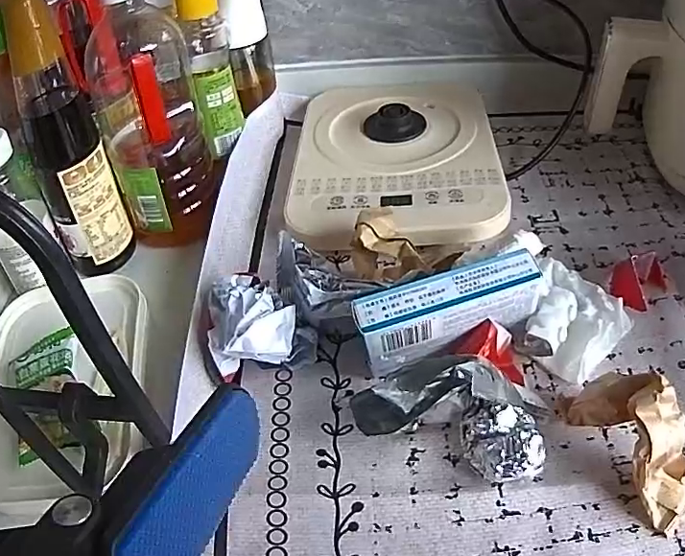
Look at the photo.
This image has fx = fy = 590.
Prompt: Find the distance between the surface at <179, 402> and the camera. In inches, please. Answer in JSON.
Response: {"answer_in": 13}

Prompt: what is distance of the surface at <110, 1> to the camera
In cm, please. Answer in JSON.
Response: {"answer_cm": 35}

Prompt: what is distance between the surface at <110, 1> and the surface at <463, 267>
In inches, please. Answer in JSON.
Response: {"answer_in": 12}

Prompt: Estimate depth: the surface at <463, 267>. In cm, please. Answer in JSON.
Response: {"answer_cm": 32}

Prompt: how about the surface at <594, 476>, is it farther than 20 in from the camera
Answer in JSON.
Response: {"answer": false}

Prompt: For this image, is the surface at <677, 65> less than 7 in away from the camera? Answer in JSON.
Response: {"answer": false}

